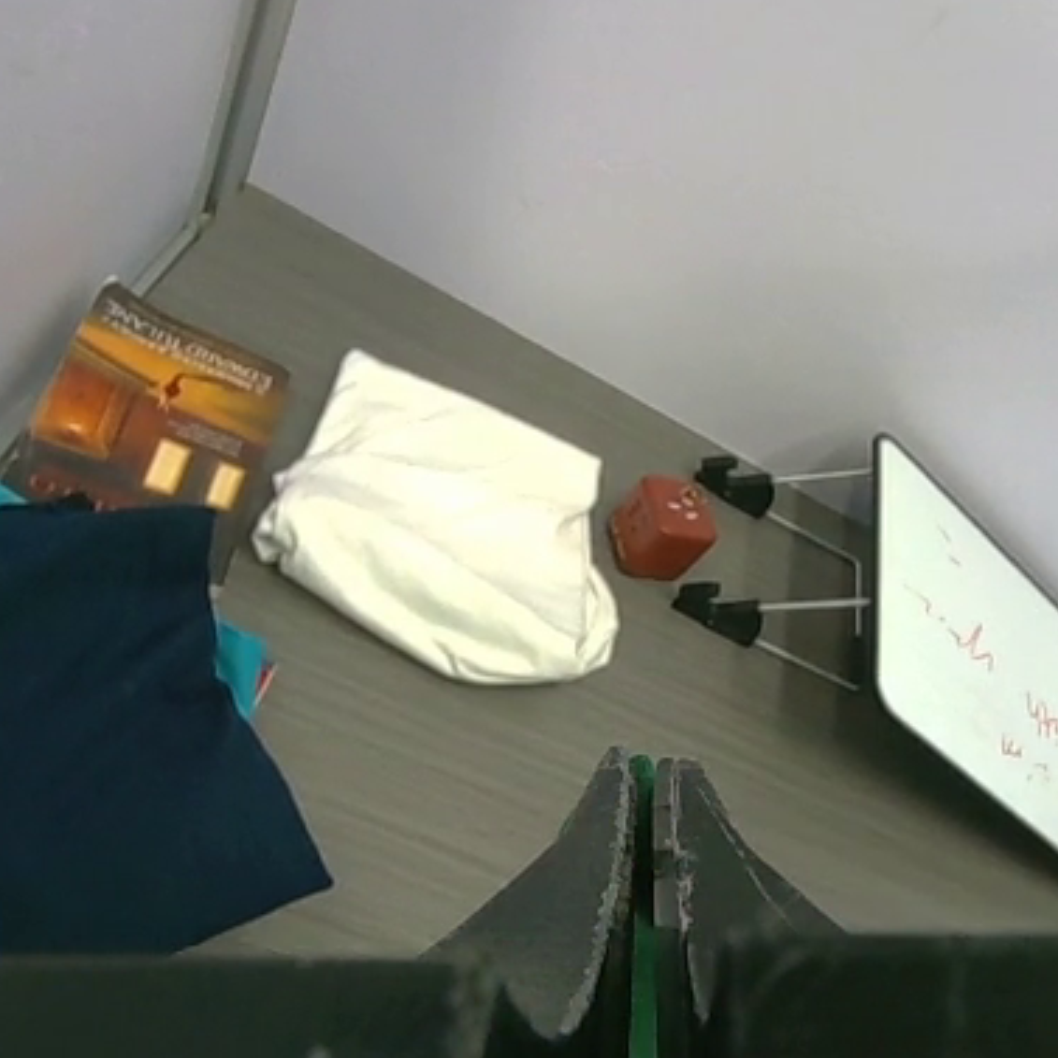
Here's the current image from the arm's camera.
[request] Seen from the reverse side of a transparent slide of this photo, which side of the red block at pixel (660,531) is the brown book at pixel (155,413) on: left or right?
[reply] right
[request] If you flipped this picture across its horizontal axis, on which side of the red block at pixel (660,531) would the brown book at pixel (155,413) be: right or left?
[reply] left
